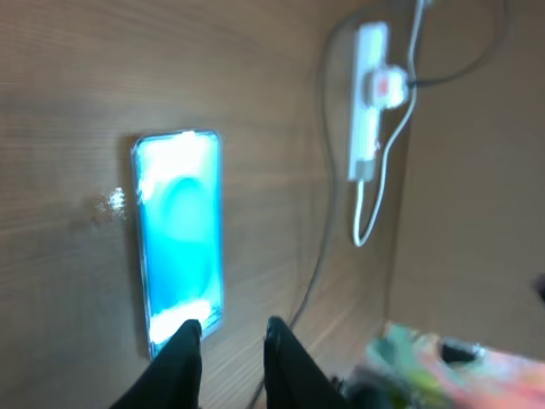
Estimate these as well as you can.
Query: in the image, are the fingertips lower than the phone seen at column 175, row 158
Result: yes
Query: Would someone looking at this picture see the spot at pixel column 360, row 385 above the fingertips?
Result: no
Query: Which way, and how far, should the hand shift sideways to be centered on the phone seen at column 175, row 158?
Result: left 3.6 cm
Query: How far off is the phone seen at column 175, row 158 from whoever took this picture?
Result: 22.2 cm
